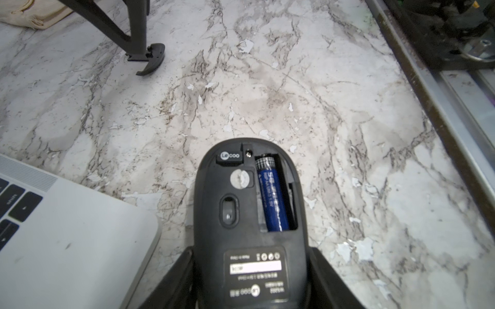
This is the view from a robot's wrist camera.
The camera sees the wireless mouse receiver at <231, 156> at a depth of 9.4 cm.
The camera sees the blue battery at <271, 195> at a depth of 8.7 cm.
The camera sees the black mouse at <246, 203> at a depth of 8.4 cm.
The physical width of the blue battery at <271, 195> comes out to 1.0 cm.
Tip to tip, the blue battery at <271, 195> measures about 3.6 cm.
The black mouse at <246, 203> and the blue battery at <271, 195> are 1.3 cm apart.
